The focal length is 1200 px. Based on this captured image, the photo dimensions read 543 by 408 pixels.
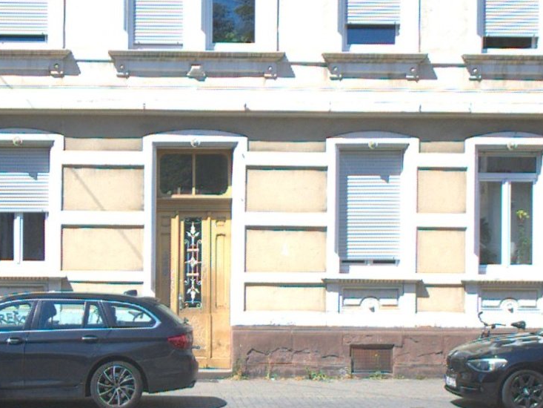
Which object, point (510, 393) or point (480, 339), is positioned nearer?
point (510, 393)

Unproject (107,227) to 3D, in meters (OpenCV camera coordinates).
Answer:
(-2.77, 0.36, 20.11)

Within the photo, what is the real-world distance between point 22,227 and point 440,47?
30.9 ft

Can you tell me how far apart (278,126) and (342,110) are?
1091mm

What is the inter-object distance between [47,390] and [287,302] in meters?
6.22

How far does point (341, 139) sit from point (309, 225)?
58.7 inches

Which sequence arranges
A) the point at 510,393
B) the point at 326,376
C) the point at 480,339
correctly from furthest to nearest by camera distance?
the point at 326,376 > the point at 480,339 > the point at 510,393

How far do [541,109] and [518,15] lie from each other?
1625mm

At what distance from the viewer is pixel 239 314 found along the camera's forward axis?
795 inches

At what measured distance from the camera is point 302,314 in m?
20.3

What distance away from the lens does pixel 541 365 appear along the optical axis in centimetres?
1620

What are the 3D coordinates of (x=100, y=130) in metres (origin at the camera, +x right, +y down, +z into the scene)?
(-2.89, -1.20, 20.20)

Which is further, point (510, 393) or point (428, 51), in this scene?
point (428, 51)

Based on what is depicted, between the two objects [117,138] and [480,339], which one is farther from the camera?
[117,138]

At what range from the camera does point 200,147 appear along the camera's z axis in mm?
20604

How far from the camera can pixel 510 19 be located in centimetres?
2121

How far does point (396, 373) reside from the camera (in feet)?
66.6

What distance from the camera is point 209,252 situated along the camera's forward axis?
20519 millimetres

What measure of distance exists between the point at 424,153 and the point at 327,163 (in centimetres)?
165

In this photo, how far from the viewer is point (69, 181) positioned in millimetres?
20067

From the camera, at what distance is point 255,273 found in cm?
2030

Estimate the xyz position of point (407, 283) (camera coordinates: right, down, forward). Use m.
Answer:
(2.28, 1.28, 20.57)

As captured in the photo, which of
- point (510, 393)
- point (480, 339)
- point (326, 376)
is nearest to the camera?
point (510, 393)
